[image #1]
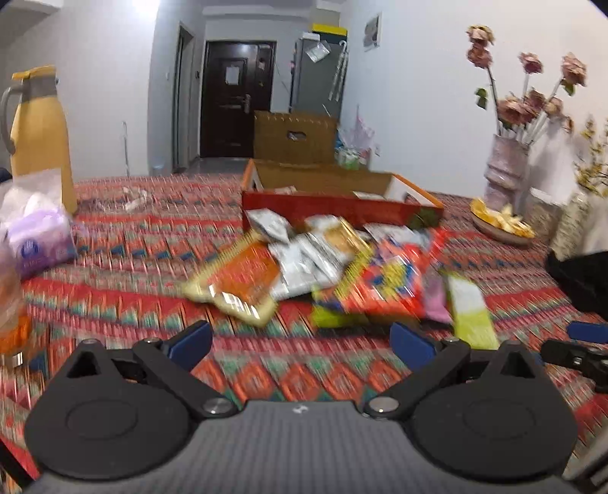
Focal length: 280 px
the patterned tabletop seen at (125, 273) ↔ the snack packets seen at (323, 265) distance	236 millimetres
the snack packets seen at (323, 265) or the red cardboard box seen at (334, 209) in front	the snack packets
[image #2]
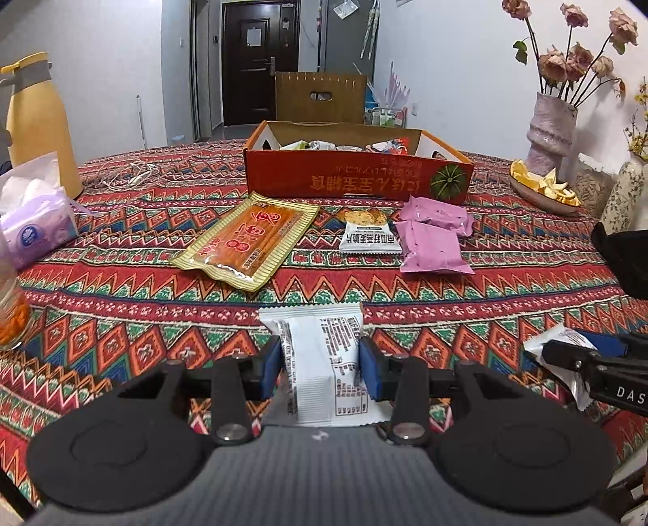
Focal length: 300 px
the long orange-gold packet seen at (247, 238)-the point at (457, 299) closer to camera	the point at (457, 299)
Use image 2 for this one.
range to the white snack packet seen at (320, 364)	131 millimetres
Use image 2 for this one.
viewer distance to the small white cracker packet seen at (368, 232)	305 millimetres
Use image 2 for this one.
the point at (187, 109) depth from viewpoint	2789 millimetres
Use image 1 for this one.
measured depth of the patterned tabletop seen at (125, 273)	296 millimetres
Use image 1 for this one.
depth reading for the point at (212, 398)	62 millimetres
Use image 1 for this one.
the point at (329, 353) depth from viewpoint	233 millimetres
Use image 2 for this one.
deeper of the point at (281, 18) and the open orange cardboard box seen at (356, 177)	the point at (281, 18)
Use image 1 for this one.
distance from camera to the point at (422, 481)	34 millimetres
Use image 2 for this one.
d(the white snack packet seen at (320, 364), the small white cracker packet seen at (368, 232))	197 millimetres
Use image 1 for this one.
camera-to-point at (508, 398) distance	49 millimetres
